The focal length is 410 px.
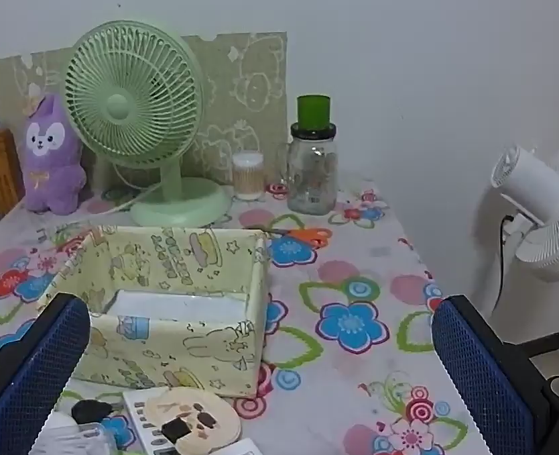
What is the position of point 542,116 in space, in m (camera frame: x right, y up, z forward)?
(0.616, 0.237, 0.793)

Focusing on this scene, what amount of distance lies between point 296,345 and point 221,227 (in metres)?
0.285

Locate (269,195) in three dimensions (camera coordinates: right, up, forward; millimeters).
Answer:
(-19, 58, 755)

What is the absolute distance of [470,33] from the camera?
2.282 ft

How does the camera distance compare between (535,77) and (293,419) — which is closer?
(293,419)

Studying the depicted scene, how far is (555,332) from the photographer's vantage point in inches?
47.37

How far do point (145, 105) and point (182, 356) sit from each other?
1.076 feet

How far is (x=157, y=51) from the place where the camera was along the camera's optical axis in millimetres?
474

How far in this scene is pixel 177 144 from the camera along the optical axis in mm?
554

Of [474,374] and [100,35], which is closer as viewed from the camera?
[474,374]

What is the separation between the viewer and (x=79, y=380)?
14.61 inches

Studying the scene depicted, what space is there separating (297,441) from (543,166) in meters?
0.667

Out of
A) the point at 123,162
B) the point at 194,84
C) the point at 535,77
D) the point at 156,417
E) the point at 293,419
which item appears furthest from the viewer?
the point at 535,77

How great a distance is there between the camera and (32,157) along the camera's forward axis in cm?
64.7

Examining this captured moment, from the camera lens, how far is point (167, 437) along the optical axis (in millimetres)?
293

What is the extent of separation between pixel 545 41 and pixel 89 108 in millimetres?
913

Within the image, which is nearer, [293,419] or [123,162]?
[293,419]

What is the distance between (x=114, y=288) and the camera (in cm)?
47.9

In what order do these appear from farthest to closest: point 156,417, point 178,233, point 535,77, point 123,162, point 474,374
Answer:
point 535,77, point 123,162, point 178,233, point 156,417, point 474,374

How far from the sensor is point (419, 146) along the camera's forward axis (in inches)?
31.66

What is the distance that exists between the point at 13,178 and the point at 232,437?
708 mm

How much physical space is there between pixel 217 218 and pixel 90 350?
14.40 inches

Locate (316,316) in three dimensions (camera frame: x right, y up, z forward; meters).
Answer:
(0.042, -0.103, 0.470)
